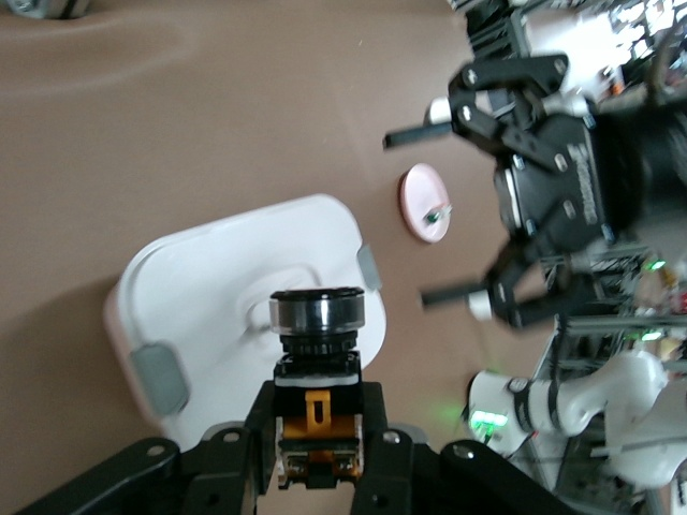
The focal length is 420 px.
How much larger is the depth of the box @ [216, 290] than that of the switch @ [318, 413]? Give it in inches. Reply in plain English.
10.9 inches farther.
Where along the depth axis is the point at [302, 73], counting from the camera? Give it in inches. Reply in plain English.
30.2 inches from the camera.
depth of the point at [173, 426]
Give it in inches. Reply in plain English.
Somewhere near 14.6 inches.
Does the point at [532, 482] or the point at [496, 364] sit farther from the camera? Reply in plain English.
The farther one is the point at [496, 364].
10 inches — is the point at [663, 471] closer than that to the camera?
nope
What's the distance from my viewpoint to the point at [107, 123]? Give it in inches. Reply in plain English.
I'd estimate 20.0 inches.
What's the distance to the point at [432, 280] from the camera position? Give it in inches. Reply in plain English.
It's about 38.8 inches away.
